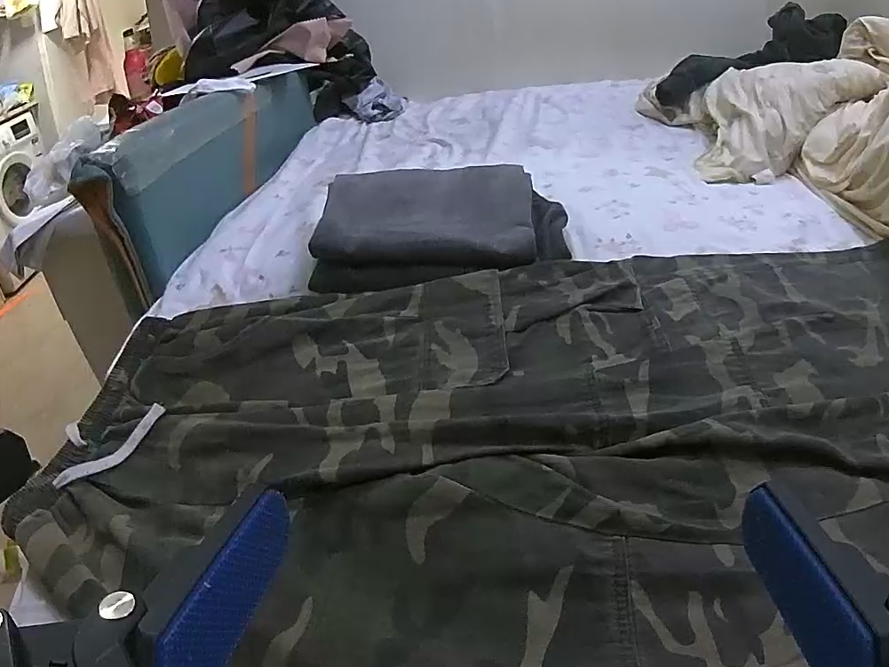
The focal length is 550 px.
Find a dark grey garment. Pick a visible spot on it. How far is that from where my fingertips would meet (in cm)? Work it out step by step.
Where the fingertips would meet: pixel (521, 483), depth ≈ 12.9 cm
Dark grey garment: pixel (466, 216), depth ≈ 60.9 cm
Forward = object depth - fingertip depth = 60.9 - 12.9 = 48.0 cm
Right of the fingertips ≈ -5.7 cm
Down from the fingertips ≈ -16.8 cm
Total distance = √(forward² + right² + down²) = √(48.0² + (-5.7)² + (-16.8)²) = 51.2 cm
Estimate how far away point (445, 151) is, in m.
1.036
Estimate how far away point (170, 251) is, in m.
0.597
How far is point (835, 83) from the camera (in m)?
0.773
